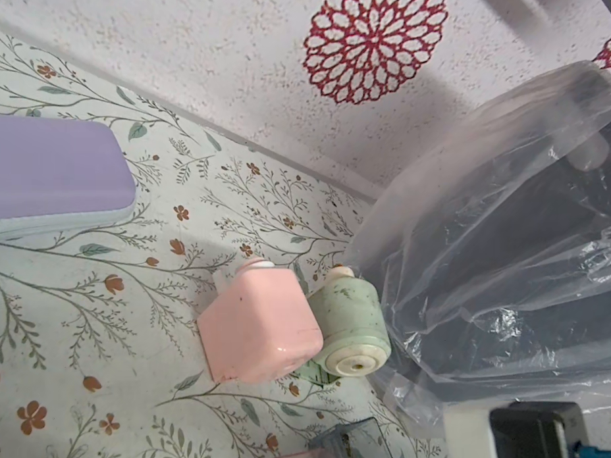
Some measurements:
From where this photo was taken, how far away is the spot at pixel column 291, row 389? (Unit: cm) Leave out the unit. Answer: 36.4
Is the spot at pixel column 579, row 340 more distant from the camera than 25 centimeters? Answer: Yes.
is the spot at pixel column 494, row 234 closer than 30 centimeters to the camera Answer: No.
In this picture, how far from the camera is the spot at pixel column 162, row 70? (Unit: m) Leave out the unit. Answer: 0.492
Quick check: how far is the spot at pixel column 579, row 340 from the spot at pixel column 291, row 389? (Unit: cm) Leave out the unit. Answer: 21.6
